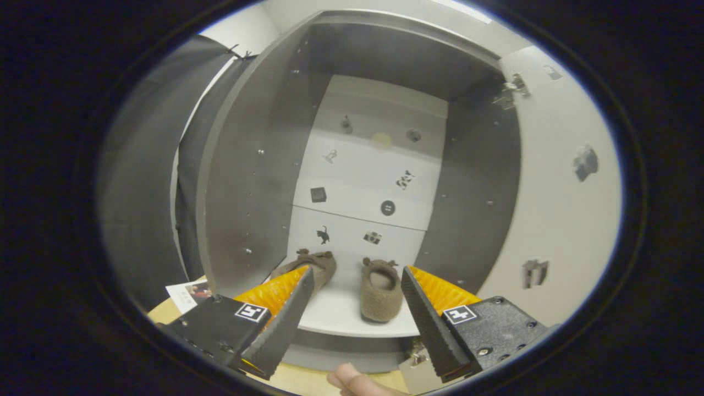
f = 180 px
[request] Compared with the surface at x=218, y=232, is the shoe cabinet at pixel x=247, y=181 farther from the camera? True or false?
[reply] true
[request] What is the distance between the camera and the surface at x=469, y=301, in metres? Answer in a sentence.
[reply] From the viewpoint of this photo, the surface at x=469, y=301 is 0.073 metres away.
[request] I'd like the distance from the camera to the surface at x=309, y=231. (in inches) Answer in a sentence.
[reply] Relative to the camera, the surface at x=309, y=231 sits at a depth of 16.1 inches.
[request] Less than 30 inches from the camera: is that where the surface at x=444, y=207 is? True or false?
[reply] true
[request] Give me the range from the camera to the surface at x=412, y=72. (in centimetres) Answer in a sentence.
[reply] The surface at x=412, y=72 has a depth from the camera of 31.0 centimetres.
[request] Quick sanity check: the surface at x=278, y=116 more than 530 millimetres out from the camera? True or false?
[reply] false
